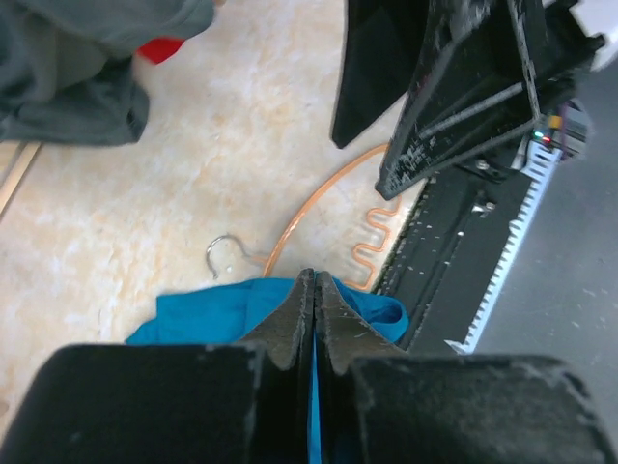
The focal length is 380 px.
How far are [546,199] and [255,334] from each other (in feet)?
1.583

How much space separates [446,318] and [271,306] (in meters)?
0.205

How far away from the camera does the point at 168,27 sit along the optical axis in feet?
0.746

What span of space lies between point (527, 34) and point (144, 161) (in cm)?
45.7

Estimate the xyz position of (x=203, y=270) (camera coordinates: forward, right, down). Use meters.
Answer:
(0.466, -0.137, 0.046)

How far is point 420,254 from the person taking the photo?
458 mm

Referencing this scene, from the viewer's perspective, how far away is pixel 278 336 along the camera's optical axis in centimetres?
8.5

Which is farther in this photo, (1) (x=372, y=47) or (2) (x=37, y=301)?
(2) (x=37, y=301)

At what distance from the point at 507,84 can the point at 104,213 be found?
0.478 m

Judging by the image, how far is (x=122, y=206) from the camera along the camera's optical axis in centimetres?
48.3

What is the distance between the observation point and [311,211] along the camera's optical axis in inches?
18.64

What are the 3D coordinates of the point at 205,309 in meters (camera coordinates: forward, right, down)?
(0.444, -0.128, 0.091)

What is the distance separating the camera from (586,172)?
1.522ft

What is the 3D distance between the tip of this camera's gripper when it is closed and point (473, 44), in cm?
11.8

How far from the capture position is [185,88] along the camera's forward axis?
50.7cm

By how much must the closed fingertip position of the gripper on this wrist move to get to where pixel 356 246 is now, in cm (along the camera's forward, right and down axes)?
(31.5, 5.2, -0.1)

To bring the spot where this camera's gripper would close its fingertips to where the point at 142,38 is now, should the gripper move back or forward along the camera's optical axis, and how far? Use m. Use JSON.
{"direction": "forward", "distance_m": 0.106}

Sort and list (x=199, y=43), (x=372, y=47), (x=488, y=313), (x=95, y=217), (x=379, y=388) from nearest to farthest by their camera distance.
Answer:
(x=379, y=388) → (x=372, y=47) → (x=488, y=313) → (x=95, y=217) → (x=199, y=43)

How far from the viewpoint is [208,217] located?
1.565 ft

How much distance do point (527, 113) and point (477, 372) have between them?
0.574ft

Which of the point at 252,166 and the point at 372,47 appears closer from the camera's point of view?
the point at 372,47

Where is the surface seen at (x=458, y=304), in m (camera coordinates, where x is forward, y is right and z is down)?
(0.444, 0.170, 0.084)

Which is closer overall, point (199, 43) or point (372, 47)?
point (372, 47)

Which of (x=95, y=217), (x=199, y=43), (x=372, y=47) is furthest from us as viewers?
(x=199, y=43)

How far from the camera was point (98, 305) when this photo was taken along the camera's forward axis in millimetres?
464

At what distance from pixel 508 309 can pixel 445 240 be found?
108mm

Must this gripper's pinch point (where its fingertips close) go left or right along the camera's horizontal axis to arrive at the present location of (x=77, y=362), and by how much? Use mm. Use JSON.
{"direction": "left", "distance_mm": 22}
